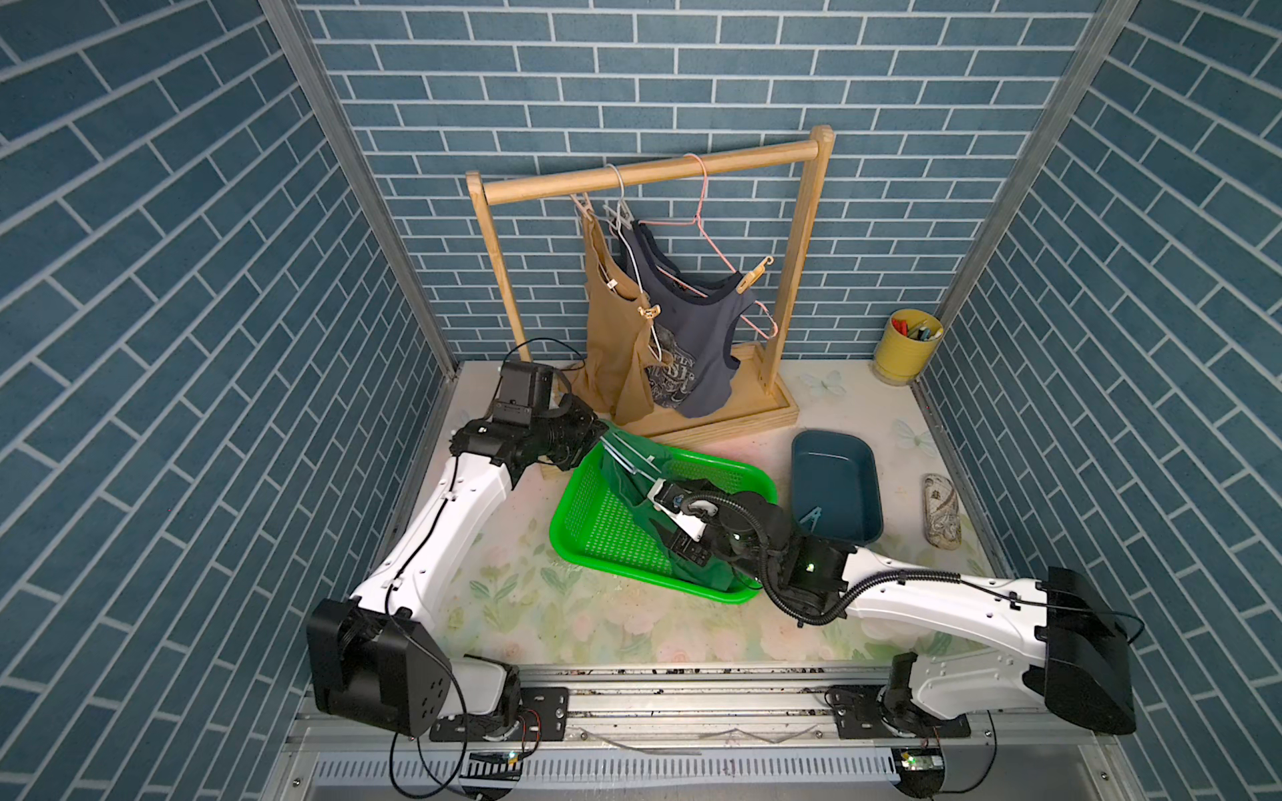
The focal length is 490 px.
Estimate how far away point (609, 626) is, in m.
0.839
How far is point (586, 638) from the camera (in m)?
0.827
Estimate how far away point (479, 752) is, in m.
0.734
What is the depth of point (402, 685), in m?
0.401
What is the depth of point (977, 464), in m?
1.051
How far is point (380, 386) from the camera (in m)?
0.976
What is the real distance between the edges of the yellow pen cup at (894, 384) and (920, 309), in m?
0.179
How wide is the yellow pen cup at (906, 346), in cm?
13.3
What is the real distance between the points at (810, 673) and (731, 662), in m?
0.136
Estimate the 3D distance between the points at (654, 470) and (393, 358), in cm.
61.7
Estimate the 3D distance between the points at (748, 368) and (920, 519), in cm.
50.1
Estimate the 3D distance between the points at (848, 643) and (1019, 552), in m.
0.396
